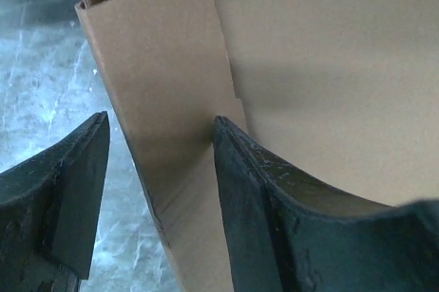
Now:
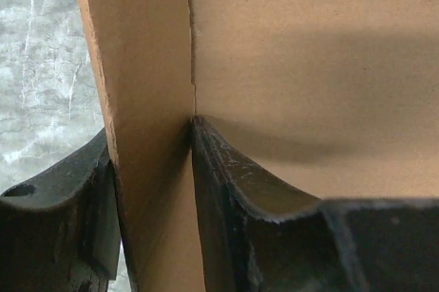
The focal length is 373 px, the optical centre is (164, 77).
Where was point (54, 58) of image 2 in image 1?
[38, 86]
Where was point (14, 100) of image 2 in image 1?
out of view
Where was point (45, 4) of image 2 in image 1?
[33, 38]
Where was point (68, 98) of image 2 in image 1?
[49, 122]
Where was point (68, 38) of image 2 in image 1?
[53, 68]
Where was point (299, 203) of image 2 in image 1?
on the gripper
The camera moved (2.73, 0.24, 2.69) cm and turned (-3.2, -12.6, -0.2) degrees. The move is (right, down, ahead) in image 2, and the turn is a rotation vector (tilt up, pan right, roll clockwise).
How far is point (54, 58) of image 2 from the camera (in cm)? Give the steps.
Match in image 1: (38, 86)
Lens distortion: small
Corrected for the turn = (38, 86) rotated by (3.2, 12.6, 0.2) degrees = (124, 65)
Disparity in x = 124 − 54 = 70 px
Pixels from centre = 124 − 164 = -40 px
Depth = (focal length × move right − pixels from centre × move ahead) / disparity = (373 × 2.73 − (-40) × 2.69) / 70 = (1018.29 − (-107.6)) / 70 = 1125.89 / 70 = 16.1 cm
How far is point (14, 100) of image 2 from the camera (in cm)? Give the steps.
Match in image 1: out of view, so can't triangulate
Depth ≈ 17.4 cm
